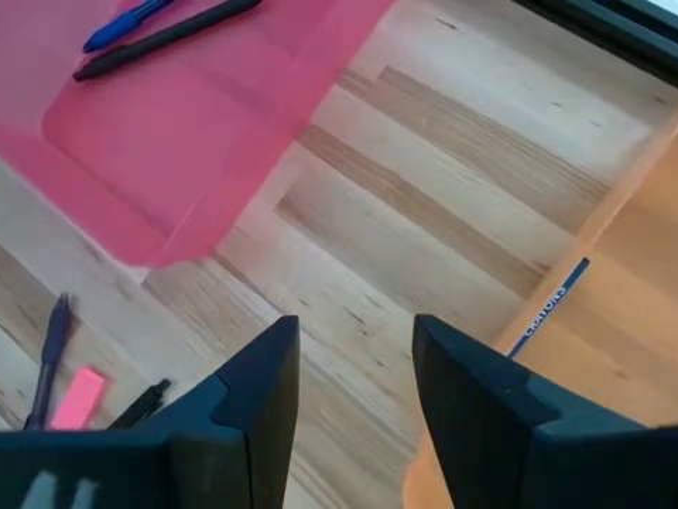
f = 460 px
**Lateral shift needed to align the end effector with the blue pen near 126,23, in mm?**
141 mm to the left

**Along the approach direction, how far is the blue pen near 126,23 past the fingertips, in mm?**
250 mm

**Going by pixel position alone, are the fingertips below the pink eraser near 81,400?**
No

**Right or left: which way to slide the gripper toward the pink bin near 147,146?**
Left

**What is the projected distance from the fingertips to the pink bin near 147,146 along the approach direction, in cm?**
21.7 cm

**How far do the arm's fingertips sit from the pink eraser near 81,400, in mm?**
259 mm

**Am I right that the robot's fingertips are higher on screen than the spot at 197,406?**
Yes

